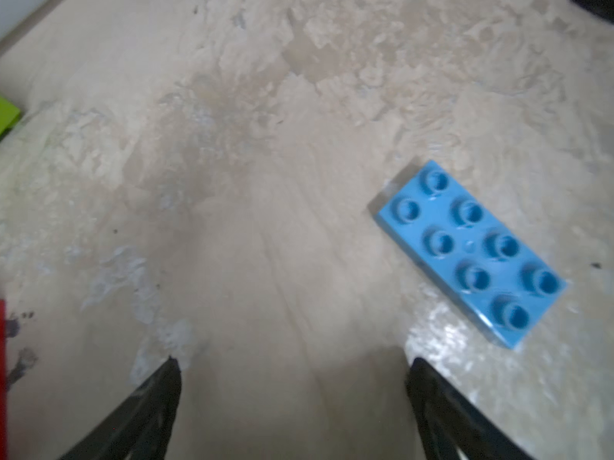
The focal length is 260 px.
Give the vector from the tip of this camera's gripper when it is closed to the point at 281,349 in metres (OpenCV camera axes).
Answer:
(-0.005, -0.004, 0.008)

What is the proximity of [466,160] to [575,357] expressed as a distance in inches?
3.17

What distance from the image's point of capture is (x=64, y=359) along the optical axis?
103mm

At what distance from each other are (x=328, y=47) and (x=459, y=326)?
0.134 metres

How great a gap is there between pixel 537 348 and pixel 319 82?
139 millimetres

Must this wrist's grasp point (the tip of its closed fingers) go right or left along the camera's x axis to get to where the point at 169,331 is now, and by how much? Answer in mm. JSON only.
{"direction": "left", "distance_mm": 51}

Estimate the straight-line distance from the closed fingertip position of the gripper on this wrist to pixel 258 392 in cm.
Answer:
1.8

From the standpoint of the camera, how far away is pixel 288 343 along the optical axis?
0.104m

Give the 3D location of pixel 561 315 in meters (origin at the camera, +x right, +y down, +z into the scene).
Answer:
(0.098, 0.031, 0.106)

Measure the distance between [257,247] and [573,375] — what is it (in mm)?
127

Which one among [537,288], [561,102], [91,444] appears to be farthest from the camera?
[561,102]

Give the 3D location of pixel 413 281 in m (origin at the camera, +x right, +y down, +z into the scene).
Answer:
(0.043, 0.020, 0.109)

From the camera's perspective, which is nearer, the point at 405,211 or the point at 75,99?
the point at 405,211

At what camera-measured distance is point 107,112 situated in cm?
12.4

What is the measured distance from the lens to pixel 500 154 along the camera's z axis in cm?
11.8

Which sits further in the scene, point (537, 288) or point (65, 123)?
point (65, 123)

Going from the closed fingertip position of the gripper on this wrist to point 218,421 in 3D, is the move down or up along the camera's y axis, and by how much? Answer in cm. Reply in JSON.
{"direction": "down", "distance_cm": 2.0}

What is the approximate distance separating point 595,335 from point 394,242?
0.079 m

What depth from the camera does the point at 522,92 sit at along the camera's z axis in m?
0.124

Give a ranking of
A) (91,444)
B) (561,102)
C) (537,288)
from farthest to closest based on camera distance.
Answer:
(561,102), (537,288), (91,444)

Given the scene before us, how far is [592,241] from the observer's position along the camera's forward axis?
0.365 feet

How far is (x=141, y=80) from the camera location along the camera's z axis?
127mm

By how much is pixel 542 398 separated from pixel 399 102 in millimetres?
123

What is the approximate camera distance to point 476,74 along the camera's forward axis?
12.6cm

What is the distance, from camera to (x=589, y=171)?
11.6cm

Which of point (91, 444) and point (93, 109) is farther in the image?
point (93, 109)

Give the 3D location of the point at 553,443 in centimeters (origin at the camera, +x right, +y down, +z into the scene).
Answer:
(8.6, 7.0, 9.8)
